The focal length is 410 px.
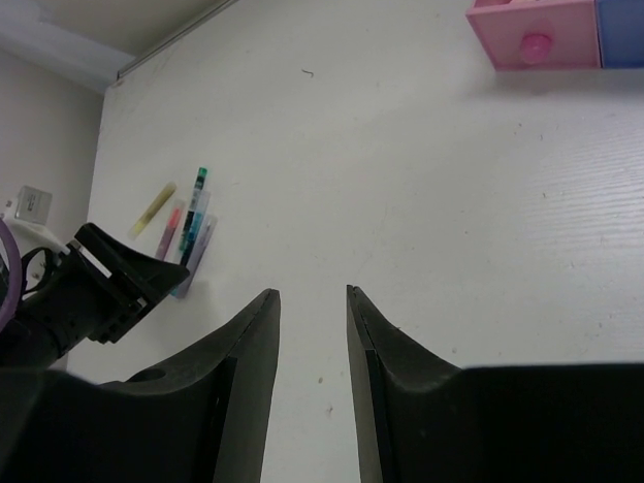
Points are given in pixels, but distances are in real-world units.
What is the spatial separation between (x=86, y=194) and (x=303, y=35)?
0.58 metres

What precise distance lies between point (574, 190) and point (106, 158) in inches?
28.59

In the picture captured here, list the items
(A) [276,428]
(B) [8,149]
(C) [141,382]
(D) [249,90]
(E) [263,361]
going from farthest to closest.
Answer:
(B) [8,149] → (D) [249,90] → (A) [276,428] → (E) [263,361] → (C) [141,382]

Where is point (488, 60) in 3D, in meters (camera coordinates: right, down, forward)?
(0.136, -0.147, 0.328)

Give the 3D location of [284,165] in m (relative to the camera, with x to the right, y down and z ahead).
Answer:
(-0.041, -0.083, 0.448)

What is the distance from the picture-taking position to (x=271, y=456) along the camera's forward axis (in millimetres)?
388

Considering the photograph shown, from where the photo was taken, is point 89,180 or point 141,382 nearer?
point 141,382

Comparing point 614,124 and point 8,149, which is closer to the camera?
point 614,124

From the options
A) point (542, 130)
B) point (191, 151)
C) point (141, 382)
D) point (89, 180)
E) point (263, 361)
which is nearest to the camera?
point (141, 382)

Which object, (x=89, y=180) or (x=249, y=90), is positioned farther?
(x=89, y=180)

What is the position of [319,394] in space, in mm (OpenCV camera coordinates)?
(-2, 139, 369)

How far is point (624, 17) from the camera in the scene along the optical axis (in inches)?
8.90

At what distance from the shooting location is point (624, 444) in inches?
1.14

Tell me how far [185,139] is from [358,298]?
523 mm

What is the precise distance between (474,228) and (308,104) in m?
0.23

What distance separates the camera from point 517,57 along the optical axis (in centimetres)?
29.7

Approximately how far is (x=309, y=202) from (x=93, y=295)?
0.714 ft

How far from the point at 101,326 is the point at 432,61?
0.39 m

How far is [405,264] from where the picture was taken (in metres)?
0.34

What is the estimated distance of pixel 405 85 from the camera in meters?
0.37

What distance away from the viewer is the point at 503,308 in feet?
0.95

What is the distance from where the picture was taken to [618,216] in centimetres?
25.6

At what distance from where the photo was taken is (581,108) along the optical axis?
0.28 metres
